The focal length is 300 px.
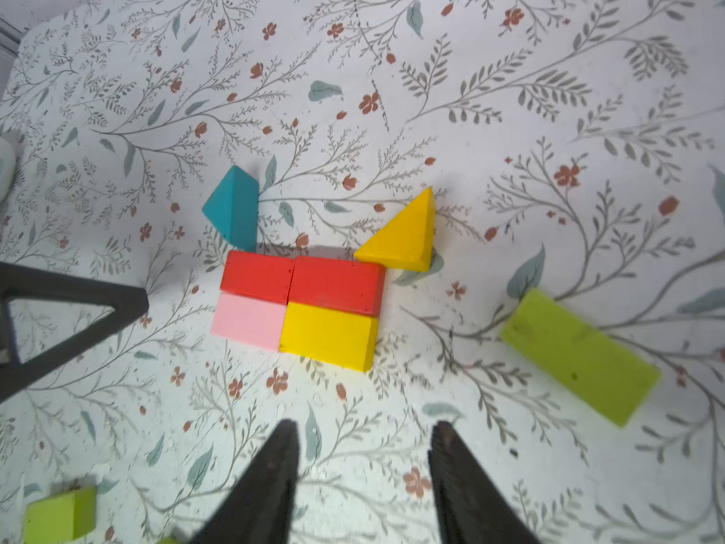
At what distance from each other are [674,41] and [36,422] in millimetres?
561

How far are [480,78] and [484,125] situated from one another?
34 millimetres

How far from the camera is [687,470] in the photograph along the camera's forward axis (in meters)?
0.135

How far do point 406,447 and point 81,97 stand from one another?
52.8 cm

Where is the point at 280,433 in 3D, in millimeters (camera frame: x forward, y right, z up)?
(89, -24, -44)

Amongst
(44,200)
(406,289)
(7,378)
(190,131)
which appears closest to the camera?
(7,378)

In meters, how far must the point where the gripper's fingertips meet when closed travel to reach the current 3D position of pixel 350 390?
0.100

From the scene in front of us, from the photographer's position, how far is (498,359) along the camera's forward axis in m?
0.168

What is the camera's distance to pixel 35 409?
296mm

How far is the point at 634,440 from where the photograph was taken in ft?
0.467

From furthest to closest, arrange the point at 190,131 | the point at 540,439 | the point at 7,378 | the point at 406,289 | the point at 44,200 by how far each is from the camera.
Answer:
the point at 44,200 → the point at 190,131 → the point at 406,289 → the point at 540,439 → the point at 7,378

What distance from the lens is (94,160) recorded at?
34.5cm

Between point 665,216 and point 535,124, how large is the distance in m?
0.082

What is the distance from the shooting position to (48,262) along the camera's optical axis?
33.6cm

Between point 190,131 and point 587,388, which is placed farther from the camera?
point 190,131

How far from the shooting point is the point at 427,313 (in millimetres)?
186

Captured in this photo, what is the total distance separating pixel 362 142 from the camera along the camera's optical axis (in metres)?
0.225

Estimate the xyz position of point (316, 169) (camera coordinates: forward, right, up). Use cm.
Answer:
(23.6, -3.6, 7.4)

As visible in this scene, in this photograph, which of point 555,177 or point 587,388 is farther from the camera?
point 555,177

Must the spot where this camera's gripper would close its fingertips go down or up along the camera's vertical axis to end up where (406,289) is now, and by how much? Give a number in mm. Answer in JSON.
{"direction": "up", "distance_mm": 39}

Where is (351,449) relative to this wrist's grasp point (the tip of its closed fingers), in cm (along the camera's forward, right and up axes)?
(9.0, -0.8, -5.1)

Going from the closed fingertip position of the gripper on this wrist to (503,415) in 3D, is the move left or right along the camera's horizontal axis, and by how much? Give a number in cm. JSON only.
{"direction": "right", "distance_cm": 7.4}

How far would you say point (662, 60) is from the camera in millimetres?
167

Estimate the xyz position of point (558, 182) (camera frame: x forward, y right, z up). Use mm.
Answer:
(174, 113, 48)

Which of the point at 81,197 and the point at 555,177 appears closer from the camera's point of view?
the point at 555,177

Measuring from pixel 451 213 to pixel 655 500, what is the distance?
0.521ft

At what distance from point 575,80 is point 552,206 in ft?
0.250
